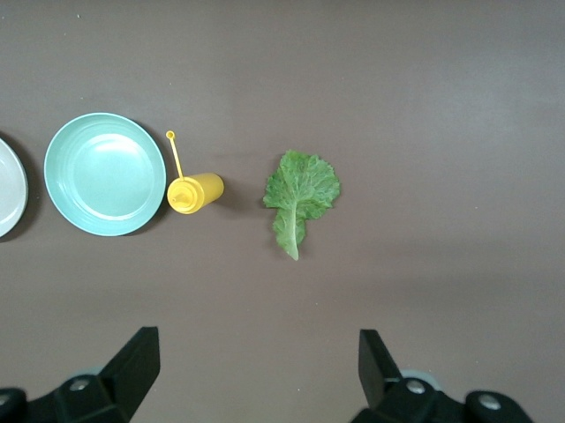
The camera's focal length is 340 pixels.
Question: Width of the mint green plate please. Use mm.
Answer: 197 mm.

